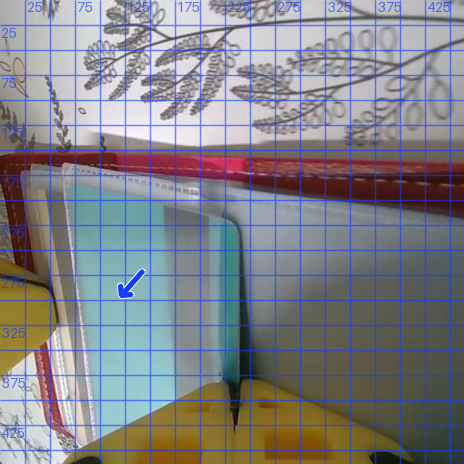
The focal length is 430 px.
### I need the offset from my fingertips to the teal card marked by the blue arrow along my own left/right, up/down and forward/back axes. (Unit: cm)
left 2.9 centimeters, up 1.2 centimeters, forward 2.5 centimeters

